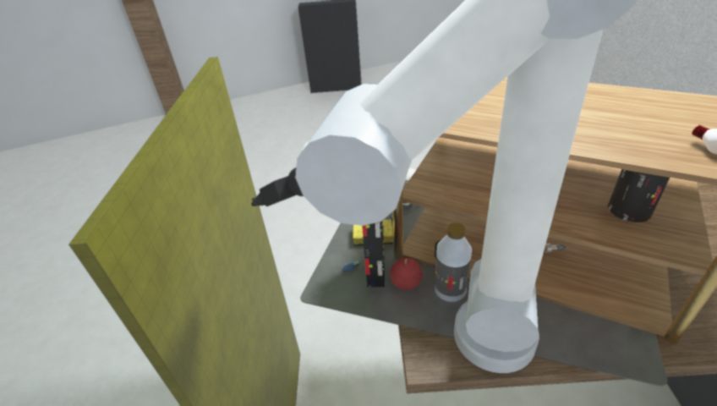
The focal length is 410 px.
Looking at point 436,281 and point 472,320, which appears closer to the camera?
point 472,320

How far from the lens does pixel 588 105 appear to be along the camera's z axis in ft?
2.325

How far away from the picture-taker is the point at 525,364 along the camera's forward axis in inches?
26.39

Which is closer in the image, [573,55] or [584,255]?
[573,55]

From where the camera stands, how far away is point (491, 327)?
622 mm

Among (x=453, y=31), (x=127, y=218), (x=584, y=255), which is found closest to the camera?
(x=453, y=31)

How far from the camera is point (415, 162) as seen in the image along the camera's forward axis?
2.662m

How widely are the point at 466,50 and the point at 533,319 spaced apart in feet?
1.355

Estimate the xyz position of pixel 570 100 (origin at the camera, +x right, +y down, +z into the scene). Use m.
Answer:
(0.211, -0.102, 0.412)

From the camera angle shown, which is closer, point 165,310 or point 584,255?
point 165,310

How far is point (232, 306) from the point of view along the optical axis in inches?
34.87

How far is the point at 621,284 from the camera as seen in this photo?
78.2cm

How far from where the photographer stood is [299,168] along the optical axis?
39.4cm

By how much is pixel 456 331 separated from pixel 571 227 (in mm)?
262

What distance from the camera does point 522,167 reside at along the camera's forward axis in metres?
0.466

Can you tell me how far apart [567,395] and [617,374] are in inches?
36.65

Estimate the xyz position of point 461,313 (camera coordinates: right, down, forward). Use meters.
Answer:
(0.180, 0.194, 0.726)

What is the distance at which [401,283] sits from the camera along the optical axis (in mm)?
790

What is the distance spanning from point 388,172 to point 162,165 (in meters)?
0.414

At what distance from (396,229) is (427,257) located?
9.9cm

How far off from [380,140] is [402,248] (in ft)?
1.743

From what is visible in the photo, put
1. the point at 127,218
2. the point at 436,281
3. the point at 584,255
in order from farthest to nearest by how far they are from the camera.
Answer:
the point at 584,255, the point at 436,281, the point at 127,218

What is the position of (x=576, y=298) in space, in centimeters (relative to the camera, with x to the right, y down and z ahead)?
(40.3, 17.6, 76.5)
